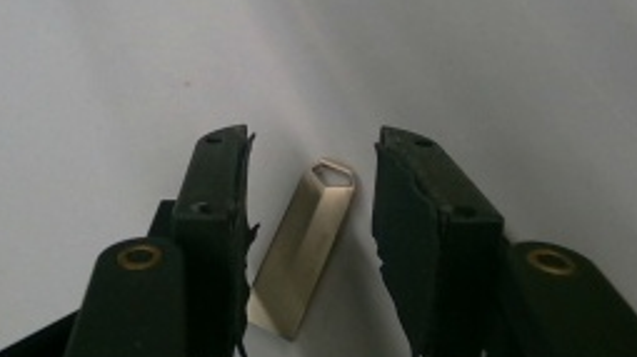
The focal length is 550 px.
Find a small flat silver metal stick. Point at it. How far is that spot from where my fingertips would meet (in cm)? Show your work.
Where the fingertips would meet: at (301, 161), depth: about 11.2 cm
Small flat silver metal stick: at (303, 248), depth: about 11.4 cm
Forward = object depth - fingertip depth = 11.4 - 11.2 = 0.2 cm
Right of the fingertips: about 0.1 cm
Down from the fingertips: about 1.9 cm
Straight-line distance = sqrt(forward^2 + right^2 + down^2) = sqrt(0.2^2 + 0.1^2 + 1.9^2) = 1.9 cm
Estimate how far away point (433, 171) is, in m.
0.079
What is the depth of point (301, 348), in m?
0.110
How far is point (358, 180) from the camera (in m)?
0.123
